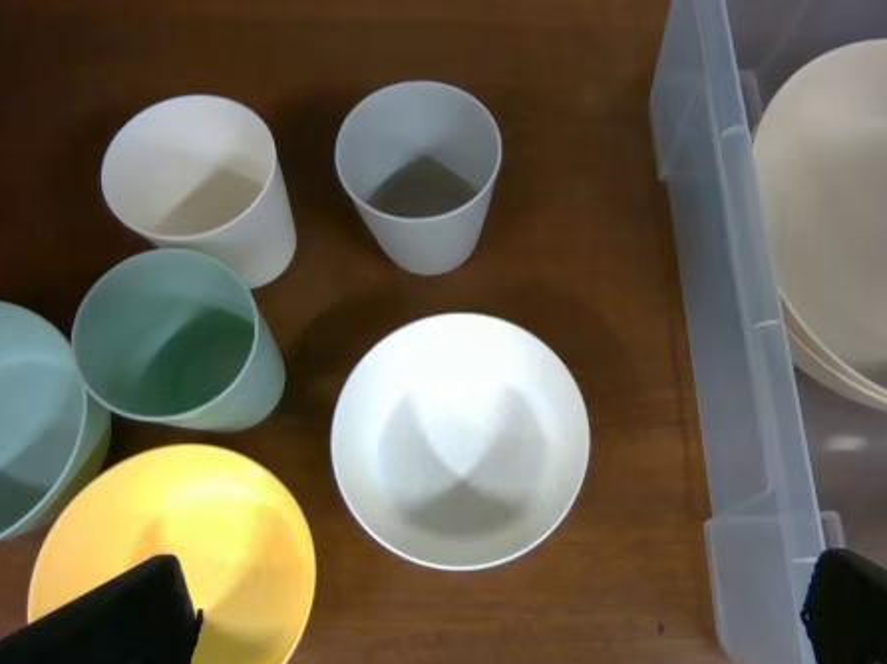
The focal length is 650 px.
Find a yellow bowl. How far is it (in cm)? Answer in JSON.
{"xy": [189, 499], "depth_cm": 32.4}
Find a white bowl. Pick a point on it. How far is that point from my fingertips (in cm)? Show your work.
Where the fingertips would meet: pixel (500, 588), depth ≈ 9.5 cm
White bowl: pixel (458, 418), depth ≈ 34.8 cm
Forward = object depth - fingertip depth = 34.8 - 9.5 = 25.3 cm
Right of the fingertips ≈ -2.5 cm
Down from the fingertips ≈ -0.2 cm
Straight-line distance = √(forward² + right² + down²) = √(25.3² + (-2.5)² + (-0.2)²) = 25.4 cm
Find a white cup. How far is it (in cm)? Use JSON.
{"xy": [193, 179], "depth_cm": 34.1}
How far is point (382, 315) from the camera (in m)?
0.365
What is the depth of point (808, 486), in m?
0.210
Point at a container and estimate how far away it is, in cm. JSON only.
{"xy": [830, 468], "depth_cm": 34.9}
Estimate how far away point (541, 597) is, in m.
0.324
